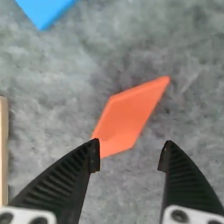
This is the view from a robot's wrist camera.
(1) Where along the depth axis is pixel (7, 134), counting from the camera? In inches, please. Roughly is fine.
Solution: About 5 inches.
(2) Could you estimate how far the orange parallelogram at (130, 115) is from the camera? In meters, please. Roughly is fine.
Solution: 0.13 meters, roughly.
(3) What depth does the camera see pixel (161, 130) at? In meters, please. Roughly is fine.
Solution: That's 0.14 meters.
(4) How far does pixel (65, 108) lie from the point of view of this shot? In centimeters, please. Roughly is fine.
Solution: Around 13 centimeters.
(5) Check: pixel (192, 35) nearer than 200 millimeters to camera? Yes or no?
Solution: yes
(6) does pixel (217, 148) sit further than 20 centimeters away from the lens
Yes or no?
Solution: no
